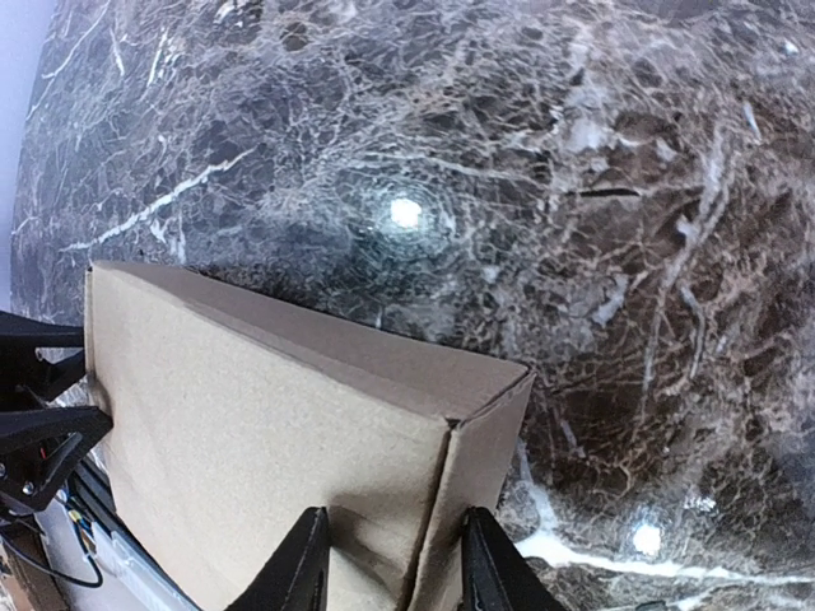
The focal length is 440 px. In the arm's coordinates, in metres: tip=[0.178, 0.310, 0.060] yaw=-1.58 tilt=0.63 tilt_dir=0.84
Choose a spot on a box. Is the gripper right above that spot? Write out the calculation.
Box: at (259, 407)
Going straight down, the gripper lands at: (396, 528)
Offset right in the picture ≈ -0.036 m
Offset up in the picture ≈ 0.026 m
Picture right, in the arm's axes = (cos(yaw), sin(yaw)) = (cos(-1.58), sin(-1.58)) = (-0.009, -1.000)
Picture up, in the arm's axes = (-sin(yaw), cos(yaw)) = (1.000, -0.009)
Move = offset right · picture right + offset up · picture up = -0.036 · (-0.009, -1.000) + 0.026 · (1.000, -0.009) = (0.026, 0.036) m
Target = tip + move = (0.178, 0.310) + (0.026, 0.036) = (0.204, 0.346) m
Distance to move = √(0.026² + 0.036²) = 0.044 m
Lined up (within 0.02 m)? 0.044 ≥ 0.02, so no
